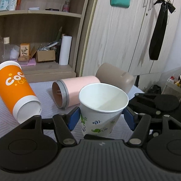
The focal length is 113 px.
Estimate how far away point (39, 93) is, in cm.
26.0
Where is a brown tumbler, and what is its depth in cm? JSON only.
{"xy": [115, 78], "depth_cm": 32.3}
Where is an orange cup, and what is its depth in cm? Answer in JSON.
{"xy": [14, 91], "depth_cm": 15.5}
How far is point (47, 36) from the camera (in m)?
0.708
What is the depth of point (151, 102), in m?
0.170
